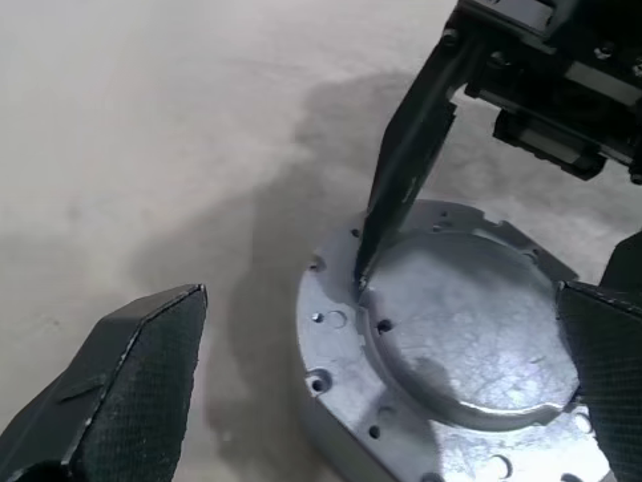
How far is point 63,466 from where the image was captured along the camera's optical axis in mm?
56

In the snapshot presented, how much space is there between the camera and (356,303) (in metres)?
0.138

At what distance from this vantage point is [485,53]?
0.143 m

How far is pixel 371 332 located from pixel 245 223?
84 millimetres

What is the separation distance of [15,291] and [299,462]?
0.107 meters

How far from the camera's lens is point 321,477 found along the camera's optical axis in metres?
0.146

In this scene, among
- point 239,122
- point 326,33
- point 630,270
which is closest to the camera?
point 630,270

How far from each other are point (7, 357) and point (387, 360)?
11.5 centimetres

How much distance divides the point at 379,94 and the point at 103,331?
0.210 meters

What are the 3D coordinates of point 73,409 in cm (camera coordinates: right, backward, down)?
(-2.9, -6.3, 2.0)

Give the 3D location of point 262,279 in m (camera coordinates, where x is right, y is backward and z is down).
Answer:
(-0.020, -0.185, 0.014)

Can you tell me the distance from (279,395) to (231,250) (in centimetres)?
5.8

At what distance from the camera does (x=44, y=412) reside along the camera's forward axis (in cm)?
6.3

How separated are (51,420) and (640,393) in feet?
0.257

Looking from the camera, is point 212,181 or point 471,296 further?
point 212,181

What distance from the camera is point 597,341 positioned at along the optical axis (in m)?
0.087

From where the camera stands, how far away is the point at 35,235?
0.185 metres

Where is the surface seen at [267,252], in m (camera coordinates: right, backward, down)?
(-0.019, -0.193, 0.004)

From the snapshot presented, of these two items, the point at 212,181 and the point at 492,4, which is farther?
the point at 212,181

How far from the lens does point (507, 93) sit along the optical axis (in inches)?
6.38

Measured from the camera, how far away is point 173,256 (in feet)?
0.611

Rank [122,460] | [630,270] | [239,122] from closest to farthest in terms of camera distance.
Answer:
[122,460]
[630,270]
[239,122]
